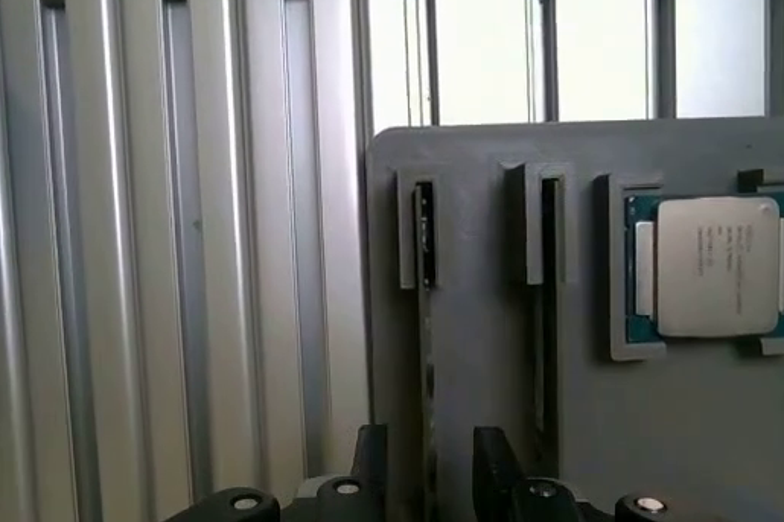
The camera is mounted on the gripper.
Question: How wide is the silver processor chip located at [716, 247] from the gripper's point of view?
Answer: I'd say 4 cm.

